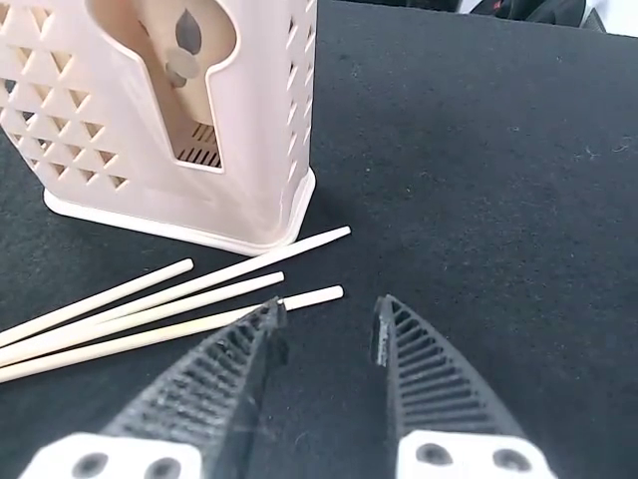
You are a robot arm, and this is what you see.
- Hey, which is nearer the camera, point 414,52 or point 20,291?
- point 20,291
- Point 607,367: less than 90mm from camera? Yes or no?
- no
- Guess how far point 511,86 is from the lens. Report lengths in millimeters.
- 295mm
